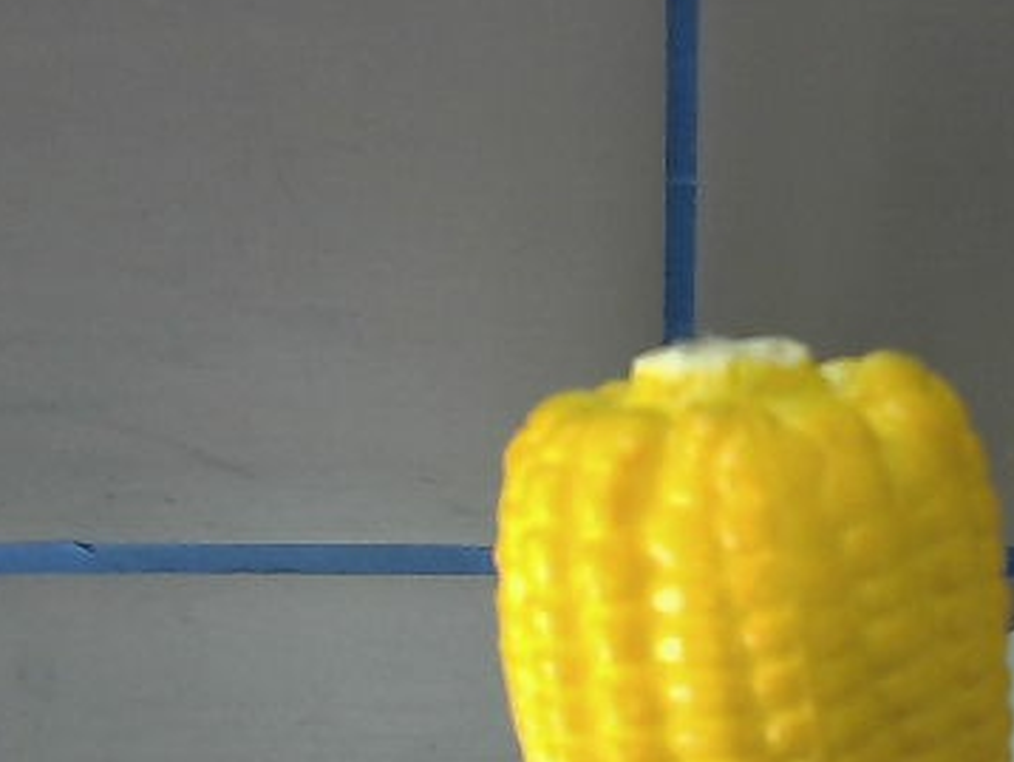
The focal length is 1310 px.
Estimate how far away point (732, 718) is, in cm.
11.3
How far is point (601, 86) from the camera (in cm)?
40.3
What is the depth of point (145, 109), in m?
0.400
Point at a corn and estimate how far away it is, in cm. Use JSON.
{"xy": [754, 596], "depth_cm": 11.2}
